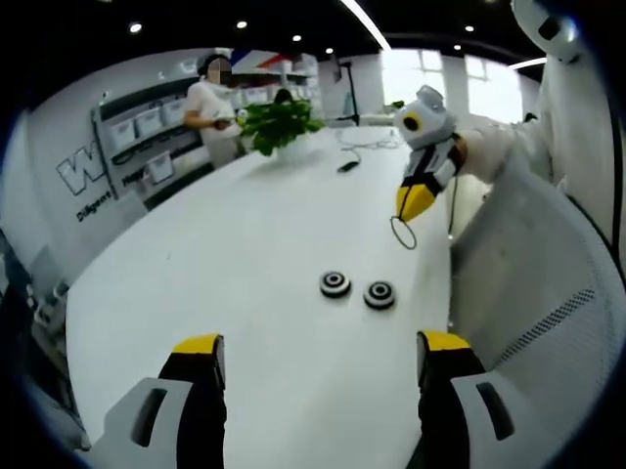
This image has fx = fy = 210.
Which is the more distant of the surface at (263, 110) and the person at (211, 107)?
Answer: the person at (211, 107)
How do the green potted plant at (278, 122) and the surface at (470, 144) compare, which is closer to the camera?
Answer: the surface at (470, 144)
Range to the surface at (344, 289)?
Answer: 274mm
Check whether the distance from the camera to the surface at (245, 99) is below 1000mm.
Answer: no
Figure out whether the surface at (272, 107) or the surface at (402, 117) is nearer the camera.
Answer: the surface at (402, 117)
